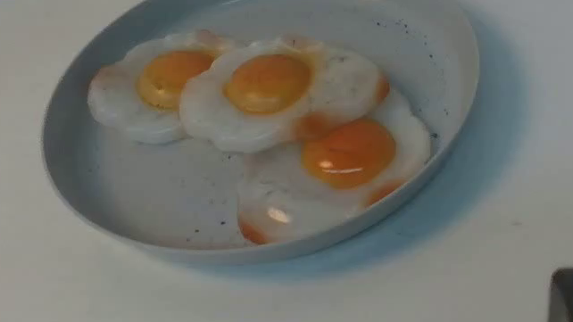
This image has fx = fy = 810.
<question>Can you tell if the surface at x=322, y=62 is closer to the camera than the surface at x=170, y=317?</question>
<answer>Nope</answer>
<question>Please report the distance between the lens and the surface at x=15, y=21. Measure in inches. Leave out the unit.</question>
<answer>18</answer>
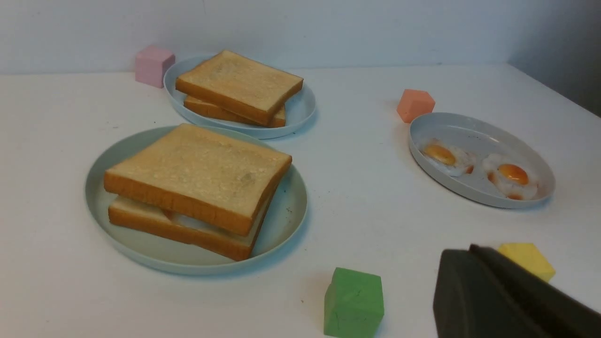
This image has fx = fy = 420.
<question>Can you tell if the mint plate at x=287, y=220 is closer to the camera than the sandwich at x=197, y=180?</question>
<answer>Nope</answer>
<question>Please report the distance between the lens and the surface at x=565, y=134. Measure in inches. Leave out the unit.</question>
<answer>28</answer>
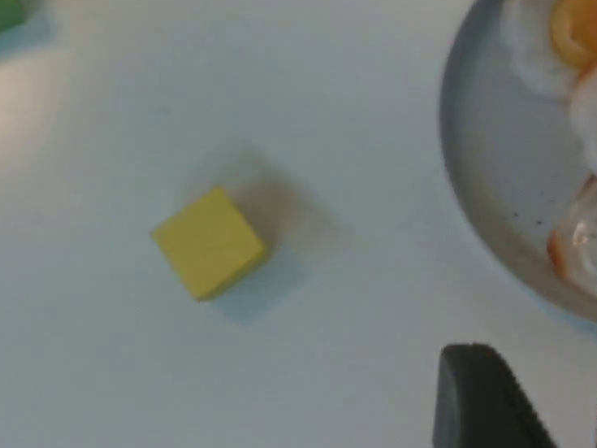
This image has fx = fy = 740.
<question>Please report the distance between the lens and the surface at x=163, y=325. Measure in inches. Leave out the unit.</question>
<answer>13</answer>
